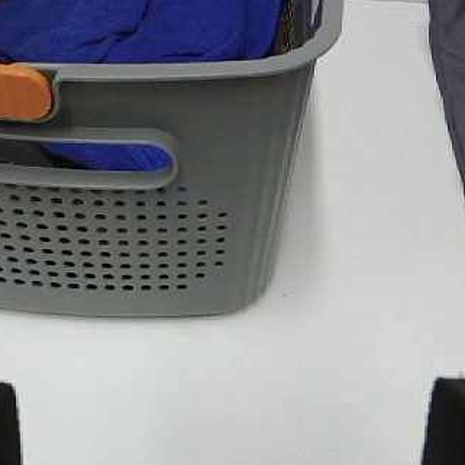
Query: how far do the fingers have to go forward to get to the grey perforated basket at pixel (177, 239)
In cm, please. Number only.
Result: 25.1
Query: Which way should the end effector shift to line up with the grey perforated basket, left or right?
Result: left
